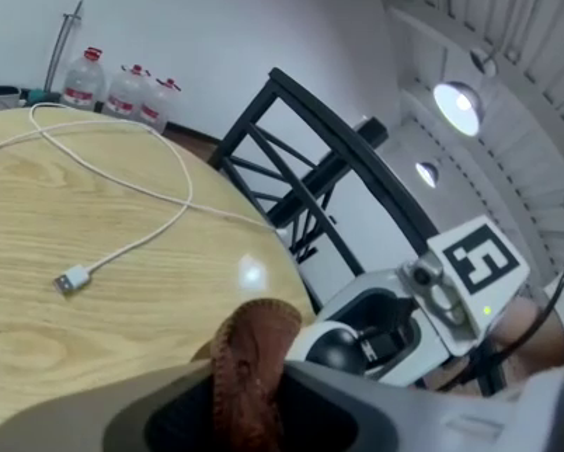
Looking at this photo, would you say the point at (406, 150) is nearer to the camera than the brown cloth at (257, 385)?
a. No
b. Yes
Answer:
a. No
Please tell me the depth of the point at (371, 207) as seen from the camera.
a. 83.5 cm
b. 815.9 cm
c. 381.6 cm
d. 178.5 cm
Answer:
c. 381.6 cm
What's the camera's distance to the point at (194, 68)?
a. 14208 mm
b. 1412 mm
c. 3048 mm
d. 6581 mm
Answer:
b. 1412 mm
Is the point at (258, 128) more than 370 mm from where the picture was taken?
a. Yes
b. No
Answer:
a. Yes
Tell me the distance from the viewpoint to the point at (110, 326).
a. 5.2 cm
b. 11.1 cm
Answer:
b. 11.1 cm
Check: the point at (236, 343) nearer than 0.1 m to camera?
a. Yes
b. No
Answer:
a. Yes
